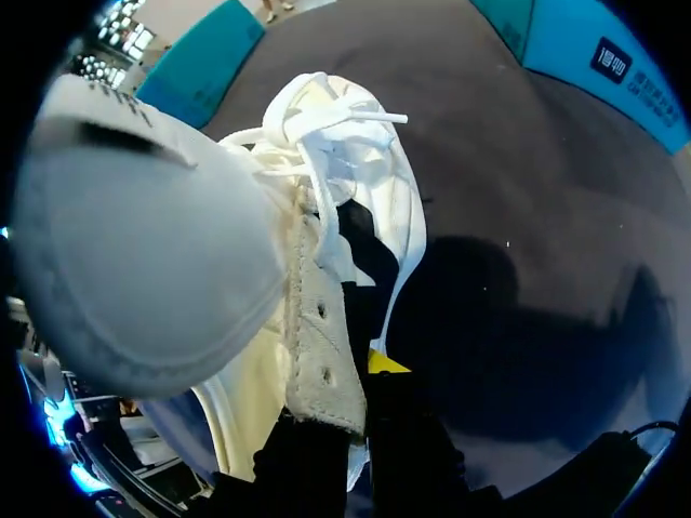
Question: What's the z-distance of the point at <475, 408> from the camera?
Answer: ~114 millimeters

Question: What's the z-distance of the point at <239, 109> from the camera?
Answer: ~230 millimeters

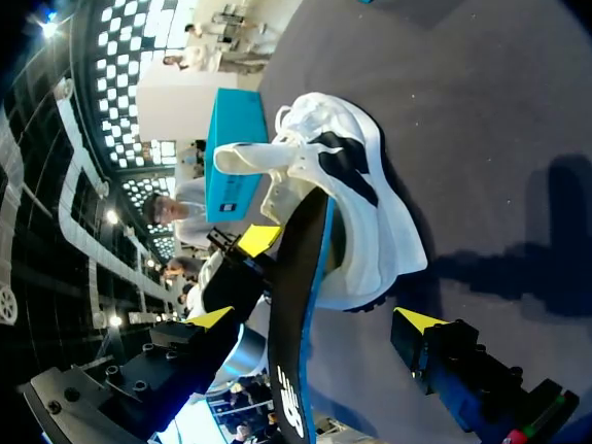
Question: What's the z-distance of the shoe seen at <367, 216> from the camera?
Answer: ~169 millimeters

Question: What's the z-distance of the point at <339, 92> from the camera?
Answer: ~278 millimeters

